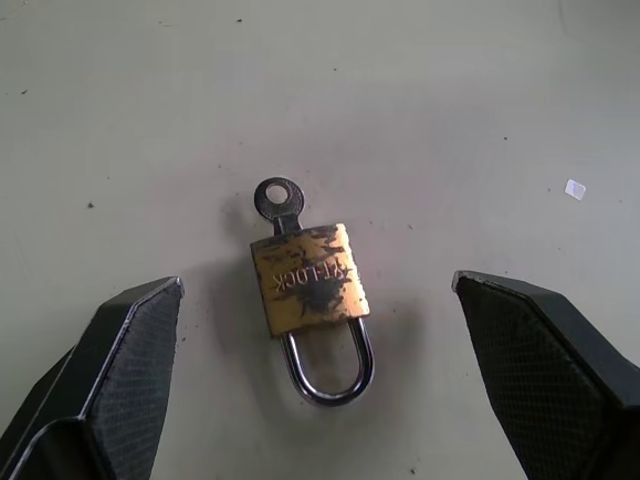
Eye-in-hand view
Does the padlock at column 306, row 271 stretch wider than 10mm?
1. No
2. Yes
2. Yes
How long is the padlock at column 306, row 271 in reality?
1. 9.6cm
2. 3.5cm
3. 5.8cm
3. 5.8cm
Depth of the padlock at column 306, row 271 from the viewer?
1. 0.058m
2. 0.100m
2. 0.100m
